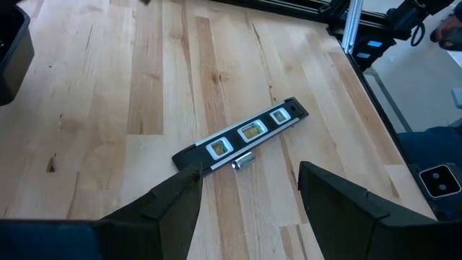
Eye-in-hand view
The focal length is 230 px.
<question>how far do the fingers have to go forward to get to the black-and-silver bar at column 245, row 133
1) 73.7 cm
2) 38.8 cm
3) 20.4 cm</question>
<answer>3)</answer>
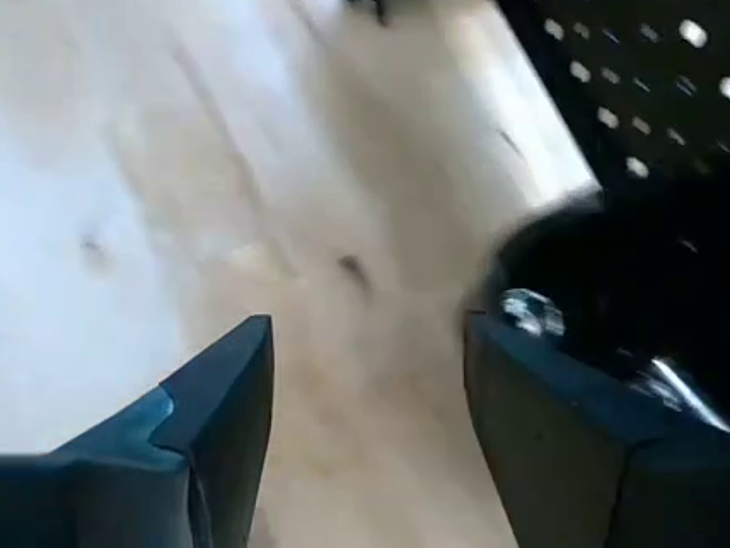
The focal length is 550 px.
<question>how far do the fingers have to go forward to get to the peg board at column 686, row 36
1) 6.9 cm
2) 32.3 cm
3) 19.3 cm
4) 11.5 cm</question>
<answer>4)</answer>
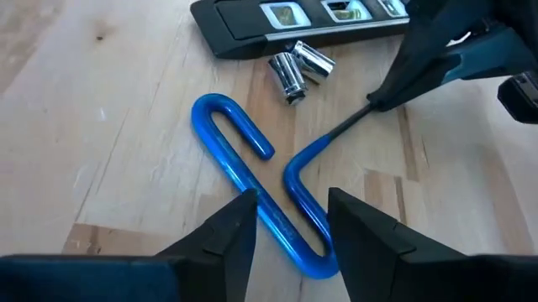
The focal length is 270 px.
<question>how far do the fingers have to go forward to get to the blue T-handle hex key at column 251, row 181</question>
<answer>1.7 cm</answer>
